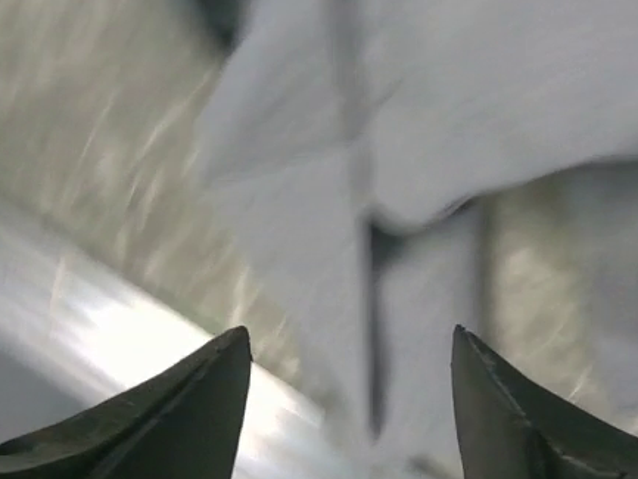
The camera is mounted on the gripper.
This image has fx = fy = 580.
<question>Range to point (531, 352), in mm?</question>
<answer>297 millimeters</answer>
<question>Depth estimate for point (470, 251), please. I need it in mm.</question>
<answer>301 millimeters</answer>
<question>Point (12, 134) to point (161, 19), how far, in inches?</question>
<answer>5.5 inches</answer>
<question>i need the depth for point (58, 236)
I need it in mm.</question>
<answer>408 millimeters</answer>
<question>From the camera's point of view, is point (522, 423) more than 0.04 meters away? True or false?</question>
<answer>true</answer>
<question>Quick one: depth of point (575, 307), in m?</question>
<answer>0.285 meters</answer>
